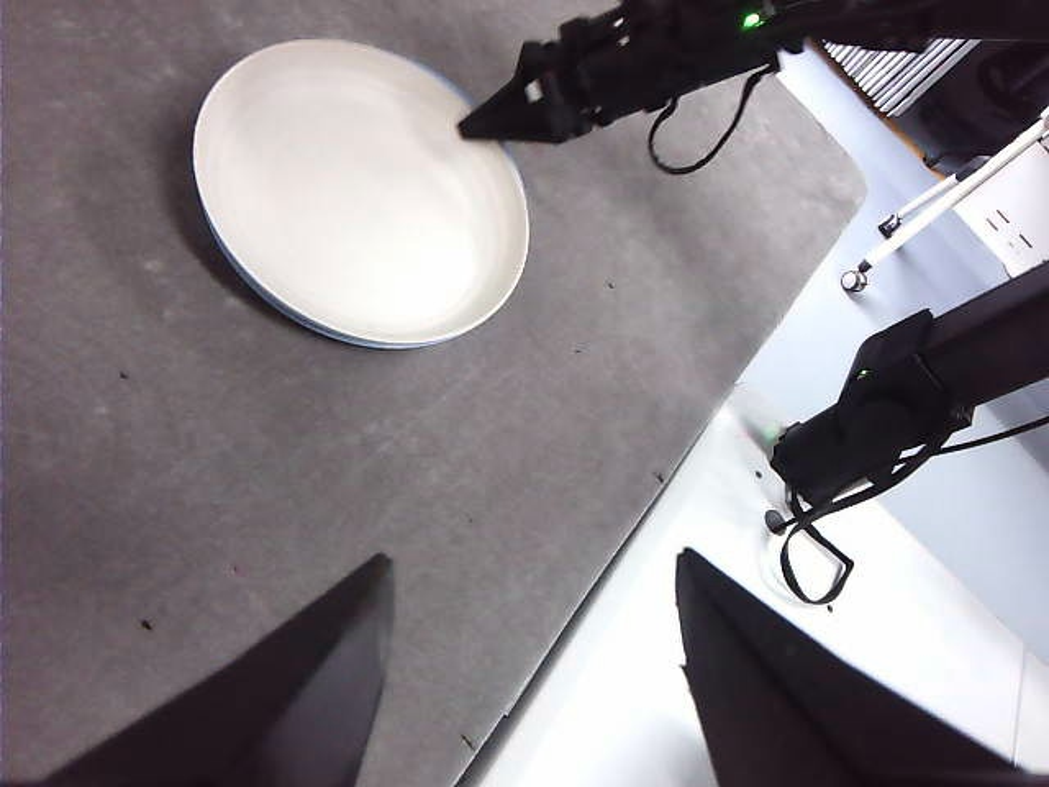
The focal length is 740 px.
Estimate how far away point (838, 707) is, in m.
0.08
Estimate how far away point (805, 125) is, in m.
0.92
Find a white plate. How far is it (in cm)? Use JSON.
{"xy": [353, 189], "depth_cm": 49.4}
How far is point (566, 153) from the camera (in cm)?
64.4
